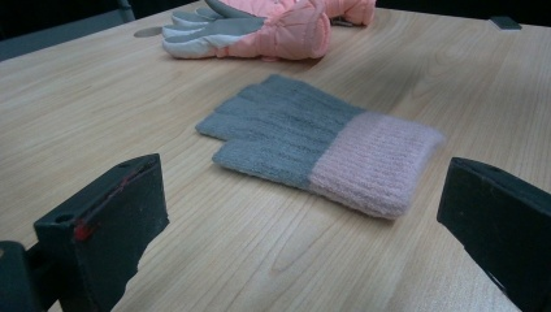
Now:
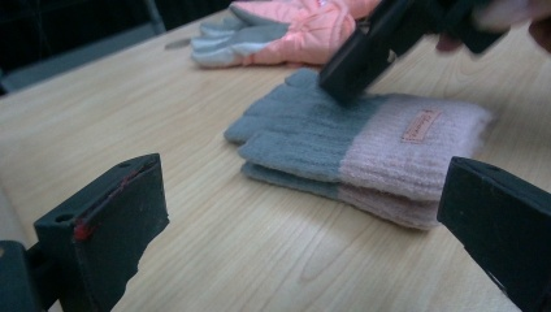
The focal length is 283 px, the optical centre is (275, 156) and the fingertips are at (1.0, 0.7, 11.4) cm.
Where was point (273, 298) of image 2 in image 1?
[244, 289]
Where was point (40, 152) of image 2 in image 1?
out of view
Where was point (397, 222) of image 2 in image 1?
[365, 212]
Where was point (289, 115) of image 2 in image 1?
[261, 117]
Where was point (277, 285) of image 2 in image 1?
[248, 276]
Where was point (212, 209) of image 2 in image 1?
[182, 202]
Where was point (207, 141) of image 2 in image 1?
[178, 132]
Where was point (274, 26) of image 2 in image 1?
[250, 19]
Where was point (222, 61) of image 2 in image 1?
[196, 52]
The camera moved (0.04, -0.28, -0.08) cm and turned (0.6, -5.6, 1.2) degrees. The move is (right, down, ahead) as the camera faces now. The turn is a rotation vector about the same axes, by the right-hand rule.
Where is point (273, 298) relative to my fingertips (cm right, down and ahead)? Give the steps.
Match in image 1: (244, 289)
Lens distortion: small
With the camera's turn undone = (244, 289) rotated by (-0.6, 5.6, -1.2) degrees = (275, 292)
Parallax in y = 292 − 298 = -6 px, too small to triangulate
Estimated depth ≈ 12.6 cm
Right of the camera = (x − centre x) × depth / focal length = (273 − 275) × 12.6 / 283 = -0.1 cm
Down from the camera = (y − centre y) × depth / focal length = (298 − 156) × 12.6 / 283 = 6.3 cm
Offset = (right, down, depth) − fingertips = (-0.1, 6.3, 12.6) − (1.0, 0.7, 11.4) = (-1.1, 5.6, 1.2) cm
Between the fingers? no
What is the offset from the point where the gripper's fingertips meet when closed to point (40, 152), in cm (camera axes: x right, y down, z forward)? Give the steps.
Match in image 1: out of view, so can't triangulate
Estimated depth ≈ 25.4 cm
Right of the camera ≈ -21.3 cm
Down from the camera ≈ -0.3 cm
Offset = (right, down, depth) − fingertips = (-21.3, -0.3, 25.4) − (1.0, 0.7, 11.4) = (-22.3, -1.0, 14.0) cm
Between the fingers? no
